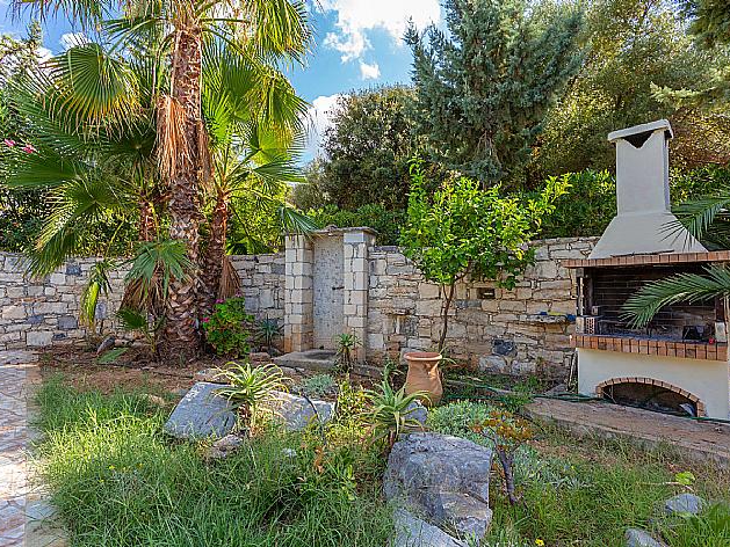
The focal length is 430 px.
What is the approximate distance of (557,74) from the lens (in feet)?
24.5

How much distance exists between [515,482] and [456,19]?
8279mm

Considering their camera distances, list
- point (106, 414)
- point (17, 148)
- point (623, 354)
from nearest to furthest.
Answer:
point (106, 414), point (623, 354), point (17, 148)

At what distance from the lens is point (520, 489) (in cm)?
222

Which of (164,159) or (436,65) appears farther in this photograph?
(436,65)

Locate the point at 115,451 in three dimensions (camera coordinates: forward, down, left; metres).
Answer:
(2.37, 0.99, 1.39)

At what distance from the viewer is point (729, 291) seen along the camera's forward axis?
3030 millimetres

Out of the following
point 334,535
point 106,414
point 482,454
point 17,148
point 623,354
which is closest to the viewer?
point 334,535

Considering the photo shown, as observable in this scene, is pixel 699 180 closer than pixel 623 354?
No

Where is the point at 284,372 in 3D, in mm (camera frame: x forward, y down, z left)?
(4926, 1146, 926)

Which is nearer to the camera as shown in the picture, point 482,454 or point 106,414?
point 482,454

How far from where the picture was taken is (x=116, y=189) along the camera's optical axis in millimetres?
5427

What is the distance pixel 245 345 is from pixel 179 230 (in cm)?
173

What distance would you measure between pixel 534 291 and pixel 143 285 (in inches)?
182

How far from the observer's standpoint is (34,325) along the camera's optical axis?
714 cm

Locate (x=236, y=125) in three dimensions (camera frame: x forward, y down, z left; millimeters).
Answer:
(5910, -2052, 1786)

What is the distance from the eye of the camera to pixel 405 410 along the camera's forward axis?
247cm

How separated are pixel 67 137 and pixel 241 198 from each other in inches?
98.1

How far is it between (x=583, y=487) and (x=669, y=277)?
235cm

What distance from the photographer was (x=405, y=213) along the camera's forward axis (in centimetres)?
622

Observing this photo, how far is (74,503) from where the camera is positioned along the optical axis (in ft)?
6.64

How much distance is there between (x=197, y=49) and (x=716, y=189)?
597cm

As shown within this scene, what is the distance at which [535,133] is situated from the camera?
7.73m
